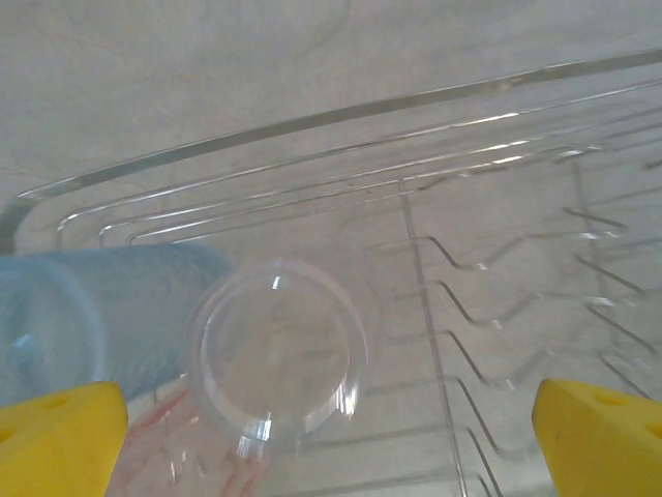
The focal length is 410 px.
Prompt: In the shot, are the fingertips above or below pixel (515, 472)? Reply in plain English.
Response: In the shot, the fingertips are above pixel (515, 472).

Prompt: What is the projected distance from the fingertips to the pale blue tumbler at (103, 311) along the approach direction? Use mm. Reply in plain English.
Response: The gripper's remaining advance to be level with the pale blue tumbler at (103, 311) is 50 mm.

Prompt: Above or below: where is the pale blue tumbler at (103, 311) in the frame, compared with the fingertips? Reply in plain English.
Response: In the frame, the pale blue tumbler at (103, 311) is above the fingertips.

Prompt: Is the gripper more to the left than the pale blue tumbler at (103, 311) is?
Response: no

